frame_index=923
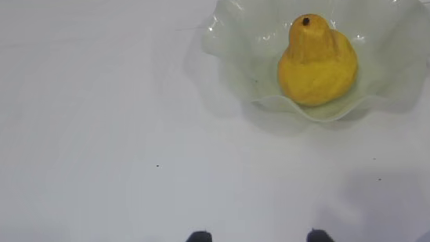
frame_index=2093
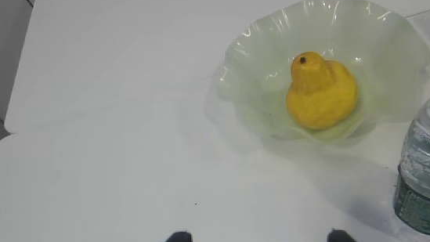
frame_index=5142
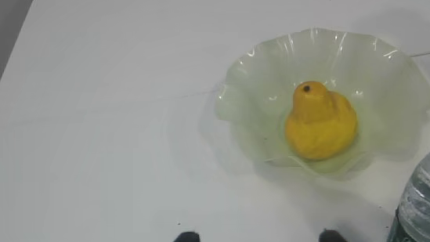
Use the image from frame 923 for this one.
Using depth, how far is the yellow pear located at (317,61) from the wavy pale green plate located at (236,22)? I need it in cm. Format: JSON {"answer_cm": 11.7}
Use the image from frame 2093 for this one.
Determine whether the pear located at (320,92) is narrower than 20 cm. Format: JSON {"answer": true}
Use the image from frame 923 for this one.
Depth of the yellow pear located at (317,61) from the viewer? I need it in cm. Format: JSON {"answer_cm": 33.5}
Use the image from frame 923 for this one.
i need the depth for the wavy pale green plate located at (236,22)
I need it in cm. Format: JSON {"answer_cm": 40.5}
